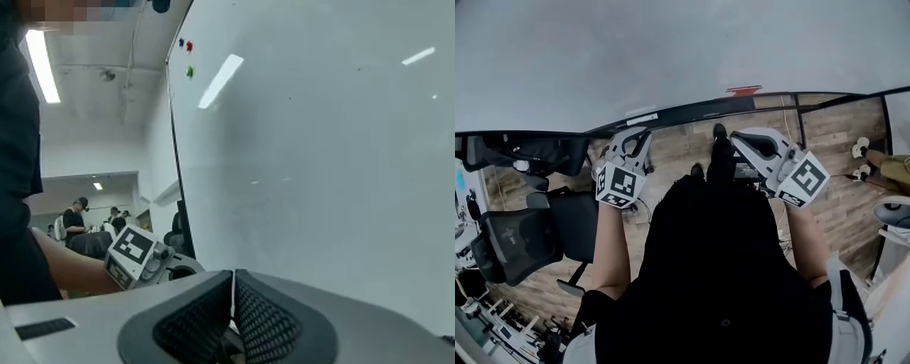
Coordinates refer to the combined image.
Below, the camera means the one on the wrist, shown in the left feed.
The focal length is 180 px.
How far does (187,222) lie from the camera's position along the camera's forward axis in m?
0.555

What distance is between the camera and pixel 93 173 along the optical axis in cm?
275.3

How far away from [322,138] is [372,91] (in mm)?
65

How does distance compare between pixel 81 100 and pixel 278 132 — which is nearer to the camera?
pixel 278 132

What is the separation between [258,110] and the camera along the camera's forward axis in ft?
0.790

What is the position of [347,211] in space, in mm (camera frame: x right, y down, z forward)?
(114, 28, 149)

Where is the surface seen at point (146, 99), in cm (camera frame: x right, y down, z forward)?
(-131.6, -133.5, 265.5)

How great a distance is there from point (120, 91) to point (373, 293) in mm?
3159

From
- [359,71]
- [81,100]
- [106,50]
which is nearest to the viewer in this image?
[359,71]

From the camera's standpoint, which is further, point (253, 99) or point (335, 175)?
point (253, 99)

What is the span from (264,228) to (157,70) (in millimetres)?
2615

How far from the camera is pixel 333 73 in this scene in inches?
5.64

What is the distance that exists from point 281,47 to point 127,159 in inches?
138.61

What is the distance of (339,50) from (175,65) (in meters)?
0.579

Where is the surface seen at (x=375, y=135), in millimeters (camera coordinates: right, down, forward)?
(123, -40, 121)

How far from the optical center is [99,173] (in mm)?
2814

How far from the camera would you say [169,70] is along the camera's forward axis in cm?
61.9

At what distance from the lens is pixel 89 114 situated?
2.624 meters

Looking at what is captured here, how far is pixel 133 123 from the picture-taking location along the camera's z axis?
3218mm

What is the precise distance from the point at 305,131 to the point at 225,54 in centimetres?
23.3

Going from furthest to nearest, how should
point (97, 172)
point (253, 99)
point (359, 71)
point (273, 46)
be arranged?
point (97, 172) → point (253, 99) → point (273, 46) → point (359, 71)

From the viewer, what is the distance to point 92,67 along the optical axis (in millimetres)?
1725

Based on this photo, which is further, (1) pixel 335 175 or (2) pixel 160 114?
(2) pixel 160 114
